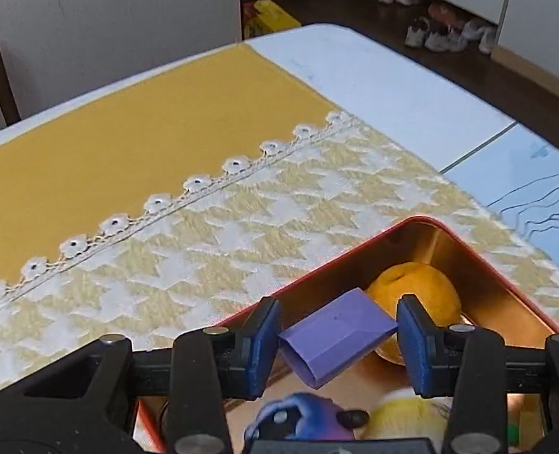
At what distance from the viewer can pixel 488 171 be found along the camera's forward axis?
369 mm

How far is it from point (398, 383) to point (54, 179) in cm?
30.9

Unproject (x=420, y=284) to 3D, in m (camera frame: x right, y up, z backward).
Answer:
(0.069, -0.029, -0.226)

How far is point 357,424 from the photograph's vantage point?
0.620 feet

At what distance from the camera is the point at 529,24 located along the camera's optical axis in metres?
1.671

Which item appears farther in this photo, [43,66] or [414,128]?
[43,66]

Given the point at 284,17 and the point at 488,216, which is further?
the point at 284,17

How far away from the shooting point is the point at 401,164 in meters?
0.370

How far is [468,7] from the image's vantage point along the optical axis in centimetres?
188.4

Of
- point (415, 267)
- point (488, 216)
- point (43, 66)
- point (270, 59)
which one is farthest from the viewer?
point (43, 66)

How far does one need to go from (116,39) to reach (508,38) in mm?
1639

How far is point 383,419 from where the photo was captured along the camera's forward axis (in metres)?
0.191

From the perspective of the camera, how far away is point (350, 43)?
1.678ft

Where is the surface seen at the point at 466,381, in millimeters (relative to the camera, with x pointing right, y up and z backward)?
(33, -29, -79)

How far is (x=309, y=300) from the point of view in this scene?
0.244 metres

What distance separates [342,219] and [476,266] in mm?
119

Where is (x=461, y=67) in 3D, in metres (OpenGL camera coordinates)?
(0.785, 0.695, -1.868)

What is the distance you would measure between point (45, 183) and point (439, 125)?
1.157 feet

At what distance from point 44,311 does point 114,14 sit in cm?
98.7

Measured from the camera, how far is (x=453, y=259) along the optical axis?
250 millimetres

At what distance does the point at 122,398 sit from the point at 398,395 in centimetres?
14.7

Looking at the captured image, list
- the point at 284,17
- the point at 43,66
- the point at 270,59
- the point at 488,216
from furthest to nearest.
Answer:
the point at 284,17 → the point at 43,66 → the point at 270,59 → the point at 488,216

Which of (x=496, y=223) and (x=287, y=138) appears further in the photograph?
(x=287, y=138)
